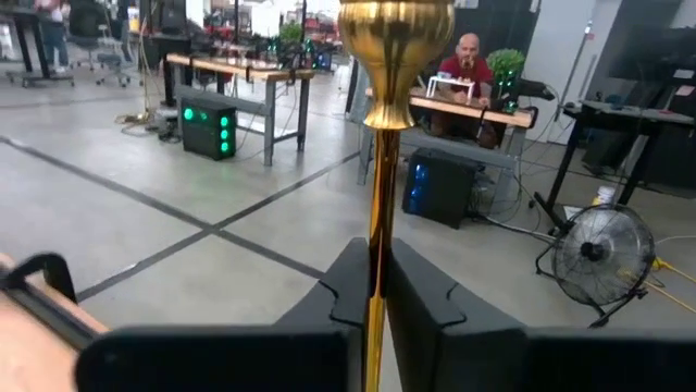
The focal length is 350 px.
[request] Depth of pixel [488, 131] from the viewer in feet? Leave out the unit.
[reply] 8.7
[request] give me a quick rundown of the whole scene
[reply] A dark gripper is holding a shiny gold stem with a rounded, flared top in a large workshop-like room. Behind it are workbenches with black computer towers glowing green and blue, and a bald man in a red shirt sits at one of them. A black floor fan stands on the right, and dark lines cross on the grey floor.
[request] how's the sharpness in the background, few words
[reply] Soft and slightly blurry
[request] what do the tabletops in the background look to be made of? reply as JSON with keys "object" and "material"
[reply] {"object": "tabletops", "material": "wood"}
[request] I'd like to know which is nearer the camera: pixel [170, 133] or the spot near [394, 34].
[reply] spot near [394, 34]
